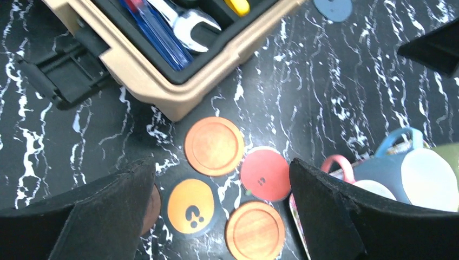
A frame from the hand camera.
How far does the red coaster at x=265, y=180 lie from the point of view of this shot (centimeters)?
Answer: roughly 36.1 centimeters
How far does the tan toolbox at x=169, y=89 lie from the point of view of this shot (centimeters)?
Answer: roughly 17.8 centimeters
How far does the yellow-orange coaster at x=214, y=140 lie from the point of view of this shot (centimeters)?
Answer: roughly 35.2 centimeters
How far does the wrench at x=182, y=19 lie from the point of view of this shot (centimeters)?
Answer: roughly 23.8 centimeters
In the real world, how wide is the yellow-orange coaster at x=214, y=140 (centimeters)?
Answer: roughly 8.9 centimeters
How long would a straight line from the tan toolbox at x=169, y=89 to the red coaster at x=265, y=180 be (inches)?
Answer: roughly 9.3 inches
